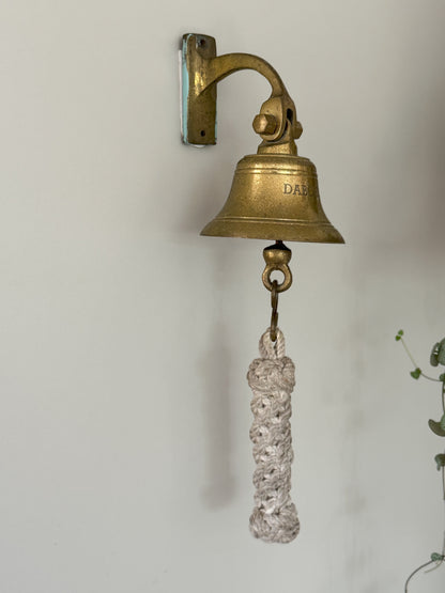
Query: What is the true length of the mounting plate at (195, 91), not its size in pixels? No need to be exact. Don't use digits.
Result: three inches
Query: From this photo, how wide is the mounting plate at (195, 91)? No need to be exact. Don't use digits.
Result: one inch
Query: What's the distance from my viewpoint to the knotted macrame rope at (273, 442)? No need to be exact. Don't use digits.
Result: thirty-four inches
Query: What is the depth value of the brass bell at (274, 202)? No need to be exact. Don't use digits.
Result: thirty-three inches
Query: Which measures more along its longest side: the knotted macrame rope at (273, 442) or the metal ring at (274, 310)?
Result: the knotted macrame rope
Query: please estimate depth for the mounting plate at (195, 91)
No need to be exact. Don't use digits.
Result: thirty-five inches
